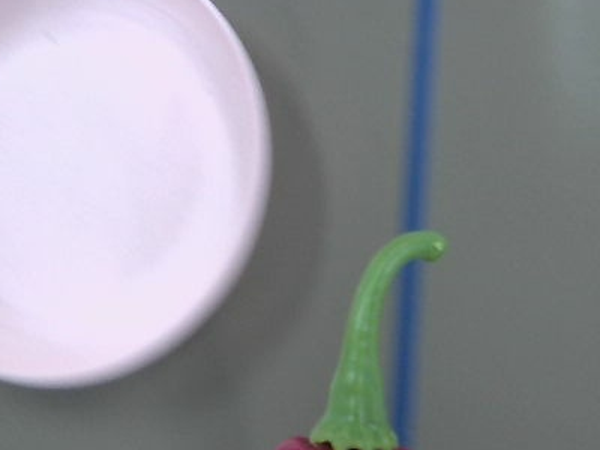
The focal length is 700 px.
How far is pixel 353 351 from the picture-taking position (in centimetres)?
15.1

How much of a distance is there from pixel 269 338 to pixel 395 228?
77 millimetres

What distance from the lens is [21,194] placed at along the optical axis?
338 mm

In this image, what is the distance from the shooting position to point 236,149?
32.7cm

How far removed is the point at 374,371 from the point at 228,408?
0.185m

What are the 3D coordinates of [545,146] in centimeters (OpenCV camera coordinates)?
(11.0, -3.5, 31.6)

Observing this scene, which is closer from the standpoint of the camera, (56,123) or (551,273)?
(551,273)

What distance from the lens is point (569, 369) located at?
0.303 metres

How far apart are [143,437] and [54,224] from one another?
0.109m

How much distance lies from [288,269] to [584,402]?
141 millimetres

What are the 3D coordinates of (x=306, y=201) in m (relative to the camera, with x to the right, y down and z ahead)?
(0.003, -0.011, 0.326)

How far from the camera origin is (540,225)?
312 mm

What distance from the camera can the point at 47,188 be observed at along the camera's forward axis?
337mm

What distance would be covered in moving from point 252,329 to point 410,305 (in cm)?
7.3

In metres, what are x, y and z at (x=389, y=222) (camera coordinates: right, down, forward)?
(0.041, -0.001, 0.320)

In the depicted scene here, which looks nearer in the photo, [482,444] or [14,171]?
[482,444]

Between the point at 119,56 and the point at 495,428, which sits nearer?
the point at 495,428

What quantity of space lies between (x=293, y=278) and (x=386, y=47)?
0.118 metres

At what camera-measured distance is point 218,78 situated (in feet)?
1.078

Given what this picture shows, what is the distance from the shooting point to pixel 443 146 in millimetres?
321

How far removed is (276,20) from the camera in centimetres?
33.9
